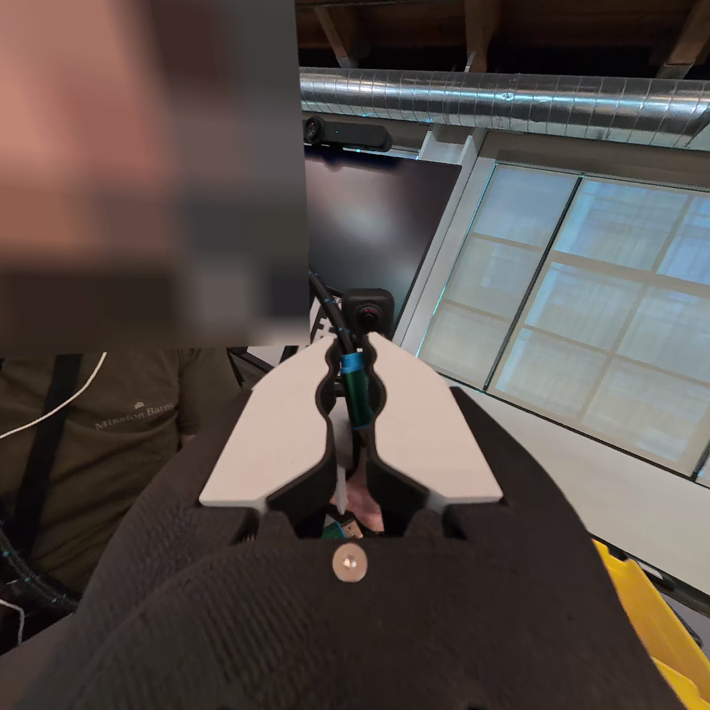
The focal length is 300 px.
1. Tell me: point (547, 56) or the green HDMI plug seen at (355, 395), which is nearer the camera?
green HDMI plug seen at (355, 395)
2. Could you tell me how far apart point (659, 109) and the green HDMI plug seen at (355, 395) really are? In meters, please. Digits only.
2.803
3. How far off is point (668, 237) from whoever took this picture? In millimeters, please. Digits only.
2331
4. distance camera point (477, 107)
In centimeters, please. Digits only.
215.4
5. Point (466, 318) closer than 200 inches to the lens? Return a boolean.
True
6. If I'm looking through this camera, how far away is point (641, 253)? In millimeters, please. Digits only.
2391
